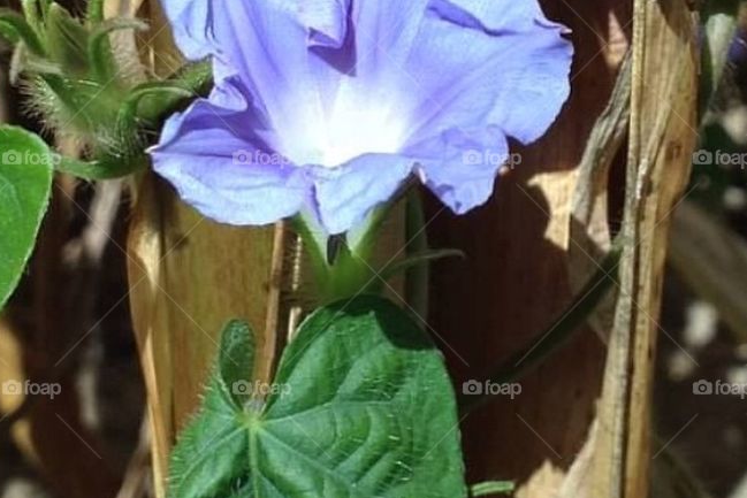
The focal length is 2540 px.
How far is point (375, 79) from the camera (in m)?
0.27
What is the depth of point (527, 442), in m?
0.33
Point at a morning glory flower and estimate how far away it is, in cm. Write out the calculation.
Pixel: (348, 64)
Edge pixels: (189, 59), (569, 59)
Span in pixels = 569 - 189 = 380 px
Real span: about 4.0 cm
Distance from the camera = focal length * real span / span in pixels = 2540 * 4.0 / 380 = 26.7 cm
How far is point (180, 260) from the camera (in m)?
0.30
